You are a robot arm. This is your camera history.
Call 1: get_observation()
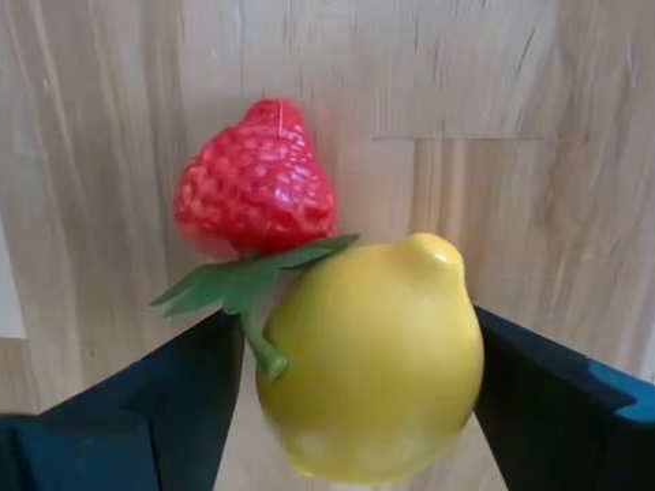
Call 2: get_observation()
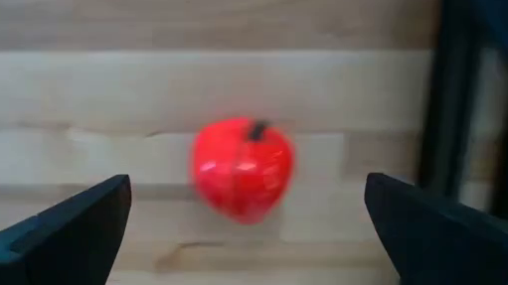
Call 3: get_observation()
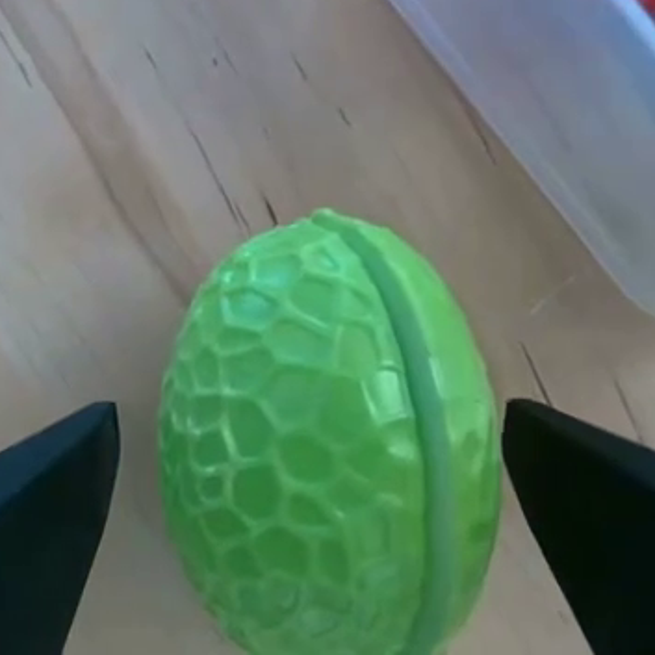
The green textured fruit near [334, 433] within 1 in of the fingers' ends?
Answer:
no
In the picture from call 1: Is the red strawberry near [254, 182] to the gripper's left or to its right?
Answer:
To reach the red strawberry near [254, 182], the hand has to go left.
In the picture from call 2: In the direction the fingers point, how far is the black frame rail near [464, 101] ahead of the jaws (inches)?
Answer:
The axial distance from the jaws to the black frame rail near [464, 101] is 3.9 in.
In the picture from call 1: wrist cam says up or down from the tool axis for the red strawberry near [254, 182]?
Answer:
For the fingers to point right at the red strawberry near [254, 182], the wrist-cam view says move up.
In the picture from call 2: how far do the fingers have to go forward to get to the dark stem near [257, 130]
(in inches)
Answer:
Depth-wise, along the approach, the dark stem near [257, 130] lies in front of the fingers by 2.7 in.
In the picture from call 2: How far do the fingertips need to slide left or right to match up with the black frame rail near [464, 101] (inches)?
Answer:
I need to move sideways to line up with the black frame rail near [464, 101], and the move is 5.7 in to the right.
